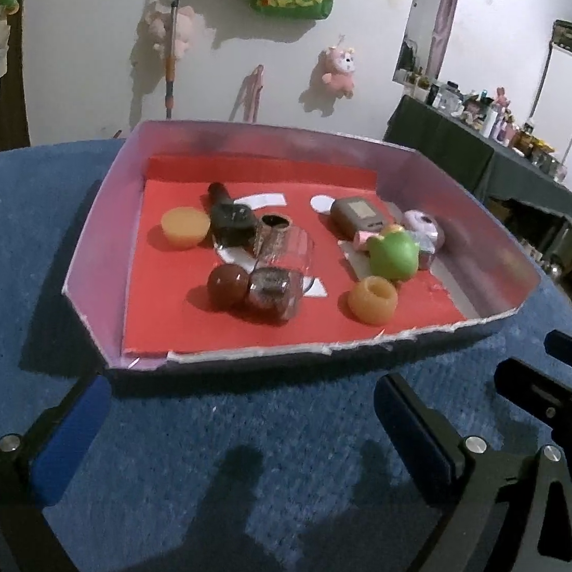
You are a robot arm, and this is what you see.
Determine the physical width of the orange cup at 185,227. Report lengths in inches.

1.4 in.

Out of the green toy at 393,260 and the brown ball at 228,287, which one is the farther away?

The green toy.

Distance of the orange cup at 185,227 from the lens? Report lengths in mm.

233 mm.

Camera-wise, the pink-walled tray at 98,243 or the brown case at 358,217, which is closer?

The pink-walled tray.

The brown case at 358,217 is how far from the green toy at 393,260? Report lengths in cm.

6.7 cm.

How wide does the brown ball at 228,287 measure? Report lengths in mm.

25 mm.

